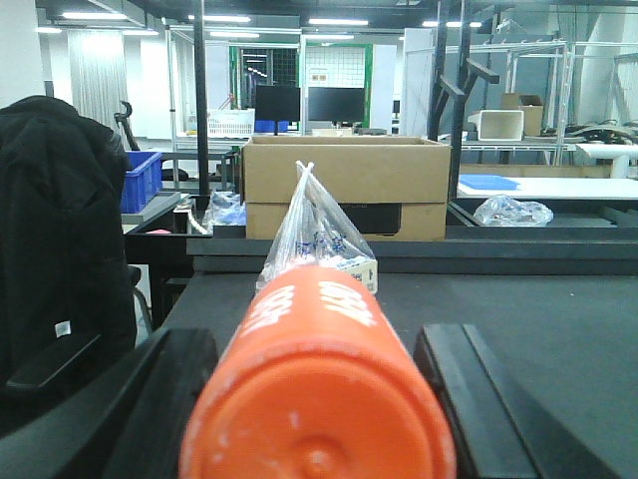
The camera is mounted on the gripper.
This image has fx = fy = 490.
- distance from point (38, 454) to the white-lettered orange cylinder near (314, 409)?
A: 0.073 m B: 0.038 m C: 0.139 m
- B
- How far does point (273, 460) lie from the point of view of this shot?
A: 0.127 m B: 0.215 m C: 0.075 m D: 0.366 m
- C
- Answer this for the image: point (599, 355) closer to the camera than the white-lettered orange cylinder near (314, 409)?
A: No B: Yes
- A
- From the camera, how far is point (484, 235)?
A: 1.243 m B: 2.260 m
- A
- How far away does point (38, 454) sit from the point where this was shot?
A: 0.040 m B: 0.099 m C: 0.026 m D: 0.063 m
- D
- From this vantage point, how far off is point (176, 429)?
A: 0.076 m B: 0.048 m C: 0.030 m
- A
